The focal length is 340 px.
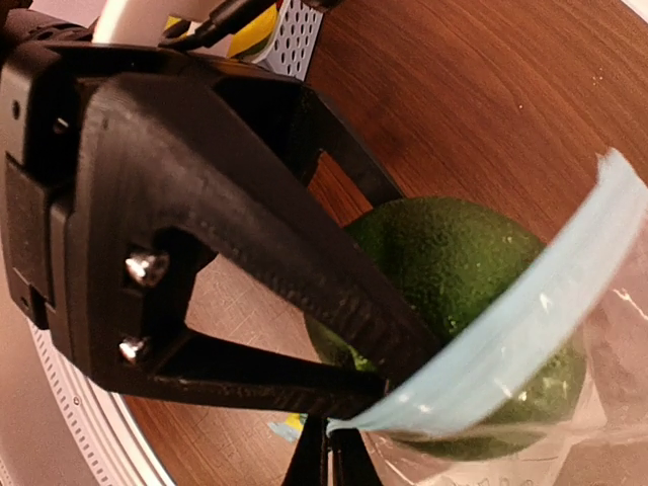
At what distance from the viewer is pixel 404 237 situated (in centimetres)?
8.3

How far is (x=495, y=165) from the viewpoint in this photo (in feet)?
0.777

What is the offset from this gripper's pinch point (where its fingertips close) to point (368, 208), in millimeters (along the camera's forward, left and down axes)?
(163, -28, -79)

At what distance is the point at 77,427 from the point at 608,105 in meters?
0.653

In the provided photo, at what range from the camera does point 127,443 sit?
27.4cm

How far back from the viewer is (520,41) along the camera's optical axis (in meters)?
0.246

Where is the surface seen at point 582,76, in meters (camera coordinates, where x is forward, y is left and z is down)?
(0.227, -0.230, -0.149)

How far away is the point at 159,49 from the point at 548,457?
32.1cm

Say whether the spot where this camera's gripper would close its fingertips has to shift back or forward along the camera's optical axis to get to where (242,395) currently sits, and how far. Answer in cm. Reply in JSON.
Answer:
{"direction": "back", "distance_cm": 2.9}

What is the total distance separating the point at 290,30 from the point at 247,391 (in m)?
0.251

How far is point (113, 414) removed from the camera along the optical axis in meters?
0.282

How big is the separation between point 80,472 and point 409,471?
0.398 m

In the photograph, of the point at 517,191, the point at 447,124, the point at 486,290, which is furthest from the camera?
the point at 447,124

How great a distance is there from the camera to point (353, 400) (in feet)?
0.212

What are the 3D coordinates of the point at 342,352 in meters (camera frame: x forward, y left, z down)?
(0.080, -0.003, 0.027)

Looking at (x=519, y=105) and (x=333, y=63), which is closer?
(x=519, y=105)

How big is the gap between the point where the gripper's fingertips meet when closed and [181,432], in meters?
0.250

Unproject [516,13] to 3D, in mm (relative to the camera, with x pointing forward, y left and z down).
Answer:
(250, -184, -222)

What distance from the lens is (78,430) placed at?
292 millimetres

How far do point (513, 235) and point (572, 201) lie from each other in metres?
0.205

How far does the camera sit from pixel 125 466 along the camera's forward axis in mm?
270

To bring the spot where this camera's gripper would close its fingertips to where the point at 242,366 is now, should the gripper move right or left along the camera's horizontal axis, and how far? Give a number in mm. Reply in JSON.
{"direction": "left", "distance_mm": 19}

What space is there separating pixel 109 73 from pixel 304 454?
0.299 feet

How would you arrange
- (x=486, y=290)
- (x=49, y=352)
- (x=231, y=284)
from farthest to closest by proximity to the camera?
(x=49, y=352) → (x=231, y=284) → (x=486, y=290)

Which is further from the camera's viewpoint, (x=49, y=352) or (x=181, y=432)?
(x=49, y=352)

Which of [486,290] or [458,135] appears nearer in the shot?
[486,290]

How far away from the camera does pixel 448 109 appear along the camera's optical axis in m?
0.252
